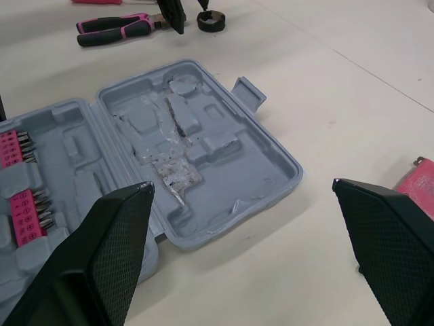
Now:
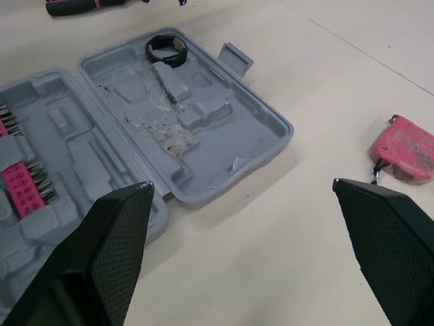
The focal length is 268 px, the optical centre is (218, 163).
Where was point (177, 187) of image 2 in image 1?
[172, 227]
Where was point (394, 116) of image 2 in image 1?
[419, 158]
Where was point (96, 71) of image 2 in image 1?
[114, 101]
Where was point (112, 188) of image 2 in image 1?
hidden
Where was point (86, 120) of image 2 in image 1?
[95, 150]
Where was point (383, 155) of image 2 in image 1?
hidden
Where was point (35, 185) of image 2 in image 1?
[37, 213]
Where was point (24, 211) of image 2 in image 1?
[21, 240]
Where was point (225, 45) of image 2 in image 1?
[239, 79]
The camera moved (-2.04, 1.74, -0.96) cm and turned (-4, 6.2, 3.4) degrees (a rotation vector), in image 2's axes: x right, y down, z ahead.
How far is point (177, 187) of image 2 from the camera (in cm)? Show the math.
Match in image 1: (172, 227)
Lens distortion: small
With the camera's turn undone = (172, 227) rotated by (4, -6.2, -3.4) degrees = (146, 212)
Disparity in x = 146 − 177 = -31 px
Pixels from centre = 146 − 218 = -72 px
Depth = (focal length × move right − pixels from centre × move ahead) / disparity = (268 × (-2.04) − (-72) × (-0.96)) / (-31) = (-546.72 − 69.12) / (-31) = -615.84 / (-31) = 19.9 cm
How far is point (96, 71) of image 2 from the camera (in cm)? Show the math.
Match in image 1: (114, 101)
Lens distortion: small
With the camera's turn undone = (114, 101) rotated by (4, -6.2, -3.4) degrees = (72, 85)
Disparity in x = 72 − 96 = -24 px
Pixels from centre = 72 − 218 = -146 px
Depth = (focal length × move right − pixels from centre × move ahead) / disparity = (268 × (-2.04) − (-146) × (-0.96)) / (-24) = (-546.72 − 140.16) / (-24) = -686.88 / (-24) = 28.6 cm
